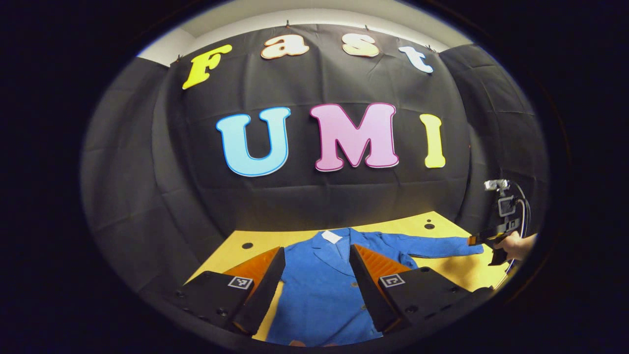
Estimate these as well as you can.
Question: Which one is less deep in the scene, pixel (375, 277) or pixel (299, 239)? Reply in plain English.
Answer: Pixel (375, 277) is the nearer one.

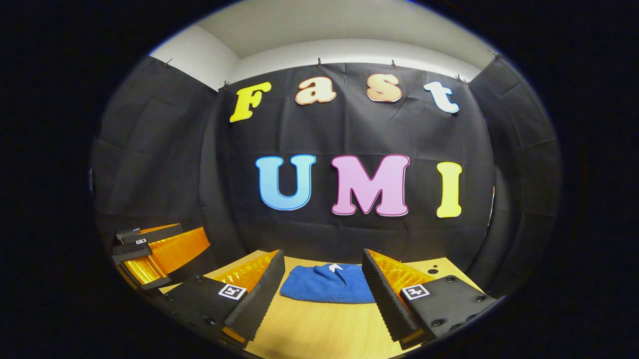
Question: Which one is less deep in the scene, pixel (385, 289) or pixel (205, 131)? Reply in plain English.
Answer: Pixel (385, 289) is the nearer one.

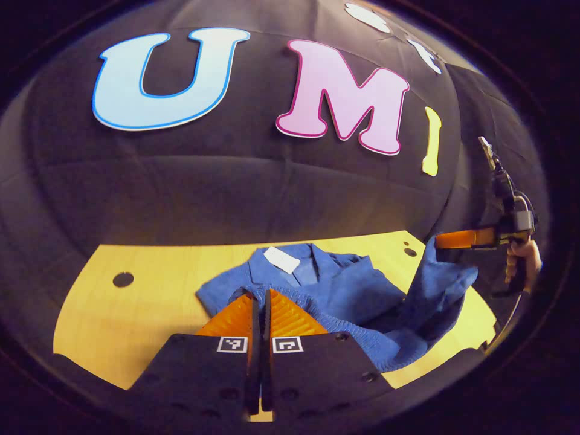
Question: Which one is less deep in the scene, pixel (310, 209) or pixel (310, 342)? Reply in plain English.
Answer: Pixel (310, 342) is the nearer one.

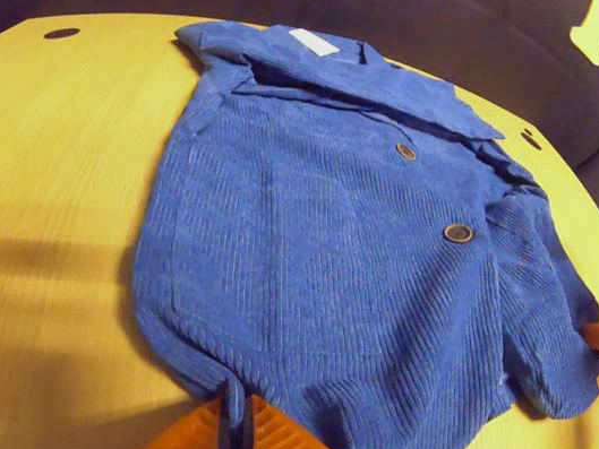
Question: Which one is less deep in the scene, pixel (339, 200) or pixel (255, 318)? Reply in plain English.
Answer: Pixel (255, 318) is the nearer one.

